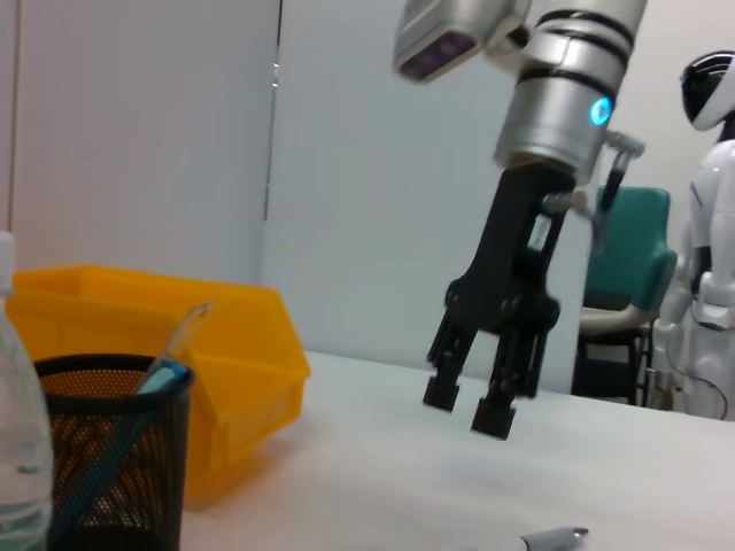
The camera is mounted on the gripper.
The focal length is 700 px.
Query: how far away is the surface at (172, 486) from the camera in this shot
Reply in plain English.
Result: The camera's distance to the surface at (172, 486) comes out to 0.336 metres.
Query: how far away is the surface at (193, 70) from the camera in this shot
Reply in plain English.
Result: The camera's distance to the surface at (193, 70) comes out to 0.712 metres.
Query: how far away is the surface at (85, 277) from the camera in this shot
Reply in plain English.
Result: The camera's distance to the surface at (85, 277) comes out to 0.587 metres.
Query: how far away is the surface at (280, 123) from the camera in this shot
Reply in plain English.
Result: The camera's distance to the surface at (280, 123) comes out to 0.880 metres.
Query: how far away is the surface at (541, 394) from the camera in this shot
Reply in plain English.
Result: The camera's distance to the surface at (541, 394) comes out to 0.773 metres.
Query: how far away is the surface at (404, 184) from the camera in this shot
Reply in plain English.
Result: The camera's distance to the surface at (404, 184) comes out to 0.839 metres.
Query: I need to know if the surface at (314, 441) is closer than 0.3 metres to the camera. Yes or no?
Result: no
